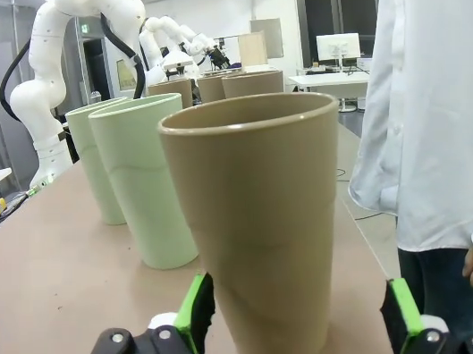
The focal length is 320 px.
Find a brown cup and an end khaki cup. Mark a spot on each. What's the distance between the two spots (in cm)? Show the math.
Brown cup: pixel (265, 81), depth ≈ 41.1 cm
End khaki cup: pixel (251, 159), depth ≈ 11.6 cm
Difference across the image ≈ 12.2 cm
Depth difference = 41.1 - 11.6 = 29.5 cm
Straight-line distance = sqrt(difference across the image^2 + depth difference^2) = sqrt(12.2^2 + 29.5^2) = 31.9 cm
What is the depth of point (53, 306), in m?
0.249
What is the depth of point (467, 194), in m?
0.378
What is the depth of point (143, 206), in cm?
27.0
